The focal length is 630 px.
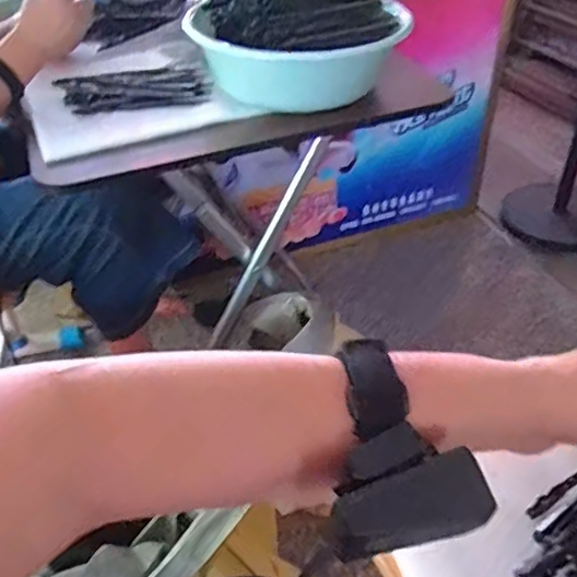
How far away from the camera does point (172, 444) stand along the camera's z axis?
276 millimetres

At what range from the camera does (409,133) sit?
5.422ft

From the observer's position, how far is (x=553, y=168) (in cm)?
208.1

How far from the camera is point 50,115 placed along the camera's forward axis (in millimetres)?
899

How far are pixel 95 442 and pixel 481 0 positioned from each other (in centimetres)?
154.3

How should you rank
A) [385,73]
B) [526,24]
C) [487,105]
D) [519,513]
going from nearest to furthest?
[519,513], [385,73], [487,105], [526,24]

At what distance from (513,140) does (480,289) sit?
68.0 cm

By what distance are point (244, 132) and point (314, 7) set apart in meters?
0.188

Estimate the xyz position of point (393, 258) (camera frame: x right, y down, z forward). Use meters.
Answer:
(0.289, -0.082, 1.758)

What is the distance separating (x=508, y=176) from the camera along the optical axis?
199.0 centimetres

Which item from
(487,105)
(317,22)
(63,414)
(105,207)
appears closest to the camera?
(63,414)

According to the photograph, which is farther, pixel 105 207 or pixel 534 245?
pixel 534 245

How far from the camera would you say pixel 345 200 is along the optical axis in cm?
171.1

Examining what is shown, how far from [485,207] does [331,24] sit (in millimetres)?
1148

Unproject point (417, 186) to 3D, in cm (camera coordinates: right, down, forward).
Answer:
(35.4, -28.0, 176.5)

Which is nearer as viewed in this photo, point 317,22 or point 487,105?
point 317,22

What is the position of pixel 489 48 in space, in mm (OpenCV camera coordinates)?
(490, -587, 1599)

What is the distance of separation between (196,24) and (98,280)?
41.7 cm

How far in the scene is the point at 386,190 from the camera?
68.30 inches

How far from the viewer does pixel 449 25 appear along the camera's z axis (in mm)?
1515

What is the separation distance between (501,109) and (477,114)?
0.578 metres

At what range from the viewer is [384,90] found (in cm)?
153.8

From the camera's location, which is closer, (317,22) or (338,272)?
(317,22)
